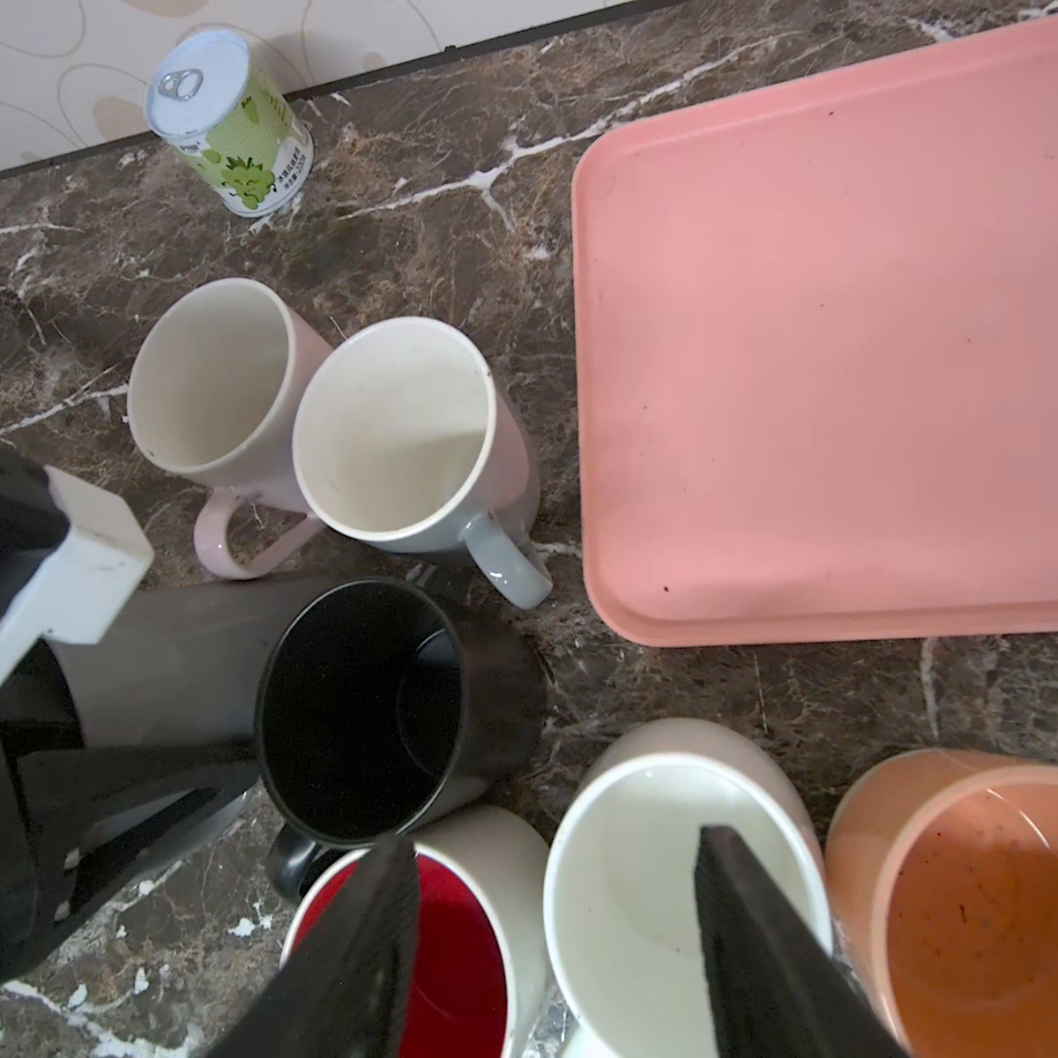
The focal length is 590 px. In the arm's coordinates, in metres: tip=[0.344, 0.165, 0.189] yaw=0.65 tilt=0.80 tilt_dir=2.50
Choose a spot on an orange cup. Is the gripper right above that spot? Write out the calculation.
Orange cup: at (1048, 923)
Going straight down, the gripper lands at: (661, 766)
Gap right in the image ≈ 0.131 m
Gap up in the image ≈ -0.046 m
Image right, in the arm's axes = (cos(yaw), sin(yaw)) = (cos(0.65), sin(0.65)) = (0.796, 0.605)
Image up, in the arm's axes = (-sin(yaw), cos(yaw)) = (-0.605, 0.796)
Move = gap right · image right + gap up · image up = 0.131 · (0.796, 0.605) + (-0.046) · (-0.605, 0.796) = (0.132, 0.043) m
New position = tip + move = (0.344, 0.165) + (0.132, 0.043) = (0.476, 0.208) m
Distance to move = √(0.132² + 0.043²) = 0.139 m
Lined up (within 0.02 m)? 0.139 ≥ 0.02, so no
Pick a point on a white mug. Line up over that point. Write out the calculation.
White mug: at (232, 354)
Going straight down, the gripper lands at: (661, 766)
Gap right in the image ≈ -0.181 m
Gap up in the image ≈ 0.170 m
Image right, in the arm's axes = (cos(yaw), sin(yaw)) = (cos(0.65), sin(0.65)) = (0.796, 0.605)
Image up, in the arm's axes = (-sin(yaw), cos(yaw)) = (-0.605, 0.796)
Move = gap right · image right + gap up · image up = -0.181 · (0.796, 0.605) + 0.170 · (-0.605, 0.796) = (-0.247, 0.026) m
New position = tip + move = (0.344, 0.165) + (-0.247, 0.026) = (0.097, 0.191) m
Distance to move = √((-0.247)² + 0.026²) = 0.248 m
Lined up before the move (within 0.02 m)? 0.248 ≥ 0.02, so no
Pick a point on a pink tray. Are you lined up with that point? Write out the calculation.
Pink tray: at (966, 391)
Going straight down, the gripper lands at: (661, 766)
Gap right in the image ≈ 0.141 m
Gap up in the image ≈ 0.148 m
Image right, in the arm's axes = (cos(yaw), sin(yaw)) = (cos(0.65), sin(0.65)) = (0.796, 0.605)
Image up, in the arm's axes = (-sin(yaw), cos(yaw)) = (-0.605, 0.796)
Move = gap right · image right + gap up · image up = 0.141 · (0.796, 0.605) + 0.148 · (-0.605, 0.796) = (0.023, 0.203) m
New position = tip + move = (0.344, 0.165) + (0.023, 0.203) = (0.367, 0.368) m
Distance to move = √(0.023² + 0.203²) = 0.204 m
Lined up (within 0.02 m)? 0.204 ≥ 0.02, so no
